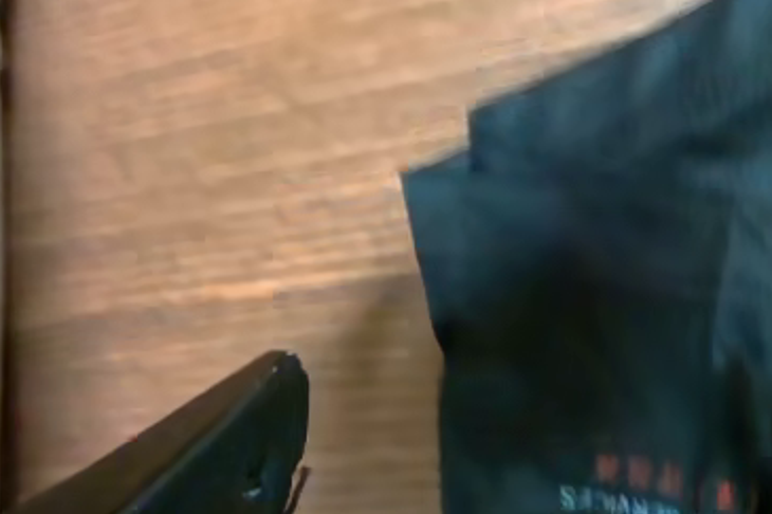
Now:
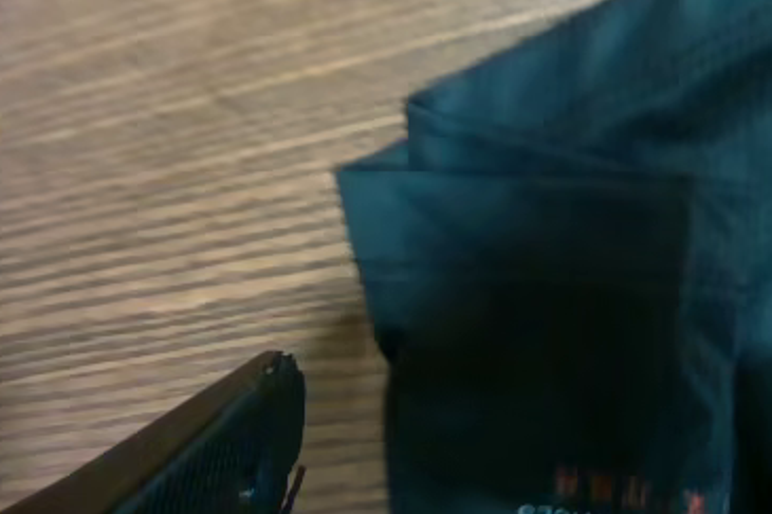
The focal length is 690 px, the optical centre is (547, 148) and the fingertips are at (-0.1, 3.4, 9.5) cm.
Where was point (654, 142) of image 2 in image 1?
[695, 159]
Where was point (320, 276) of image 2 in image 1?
[382, 271]
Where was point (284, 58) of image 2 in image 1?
[356, 70]
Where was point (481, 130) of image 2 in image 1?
[537, 142]
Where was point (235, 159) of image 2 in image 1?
[307, 161]
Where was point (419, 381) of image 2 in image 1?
[471, 368]
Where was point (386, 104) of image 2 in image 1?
[450, 115]
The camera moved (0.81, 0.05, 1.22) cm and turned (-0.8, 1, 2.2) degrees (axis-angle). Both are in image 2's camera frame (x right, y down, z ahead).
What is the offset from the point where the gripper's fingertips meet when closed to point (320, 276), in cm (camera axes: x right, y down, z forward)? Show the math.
In image 1: (382, 271)
Lens distortion: small
With the camera's turn undone = (382, 271) rotated by (0.8, -1, -2.2) degrees = (374, 268)
Disparity in x = 374 - 320 = 54 px
Pixels from centre = 374 - 547 = -173 px
Depth = (focal length * move right - pixels from centre * move ahead) / disparity = (690 * 0.81 - (-173) * 1.22) / 54 = (558.9 - (-211.06)) / 54 = 769.96 / 54 = 14.3 cm
Right of the camera = (x - centre x) * depth / focal length = (320 - 547) * 14.3 / 690 = -4.7 cm
Down from the camera = (y - centre y) * depth / focal length = (276 - 148) * 14.3 / 690 = 2.7 cm
From the fingertips = (right, down, depth) - fingertips = (-4.7, 2.7, 14.3) - (-0.1, 3.4, 9.5) = (-4.6, -0.7, 4.8) cm
Is that point where the fingertips would close? no
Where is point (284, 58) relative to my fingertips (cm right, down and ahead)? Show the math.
In image 1: (356, 70)
Lens distortion: small
With the camera's turn undone = (356, 70) rotated by (0.8, -1, -2.2) degrees = (340, 67)
Disparity in x = 340 - 284 = 56 px
Pixels from centre = 340 - 547 = -207 px
Depth = (focal length * move right - pixels from centre * move ahead) / disparity = (690 * 0.81 - (-207) * 1.22) / 56 = (558.9 - (-252.54)) / 56 = 811.44 / 56 = 14.5 cm
Right of the camera = (x - centre x) * depth / focal length = (284 - 547) * 14.5 / 690 = -5.5 cm
Down from the camera = (y - centre y) * depth / focal length = (58 - 148) * 14.5 / 690 = -1.9 cm
From the fingertips = (right, down, depth) - fingertips = (-5.5, -1.9, 14.5) - (-0.1, 3.4, 9.5) = (-5.4, -5.3, 5.0) cm
Is that point where the fingertips would close? no
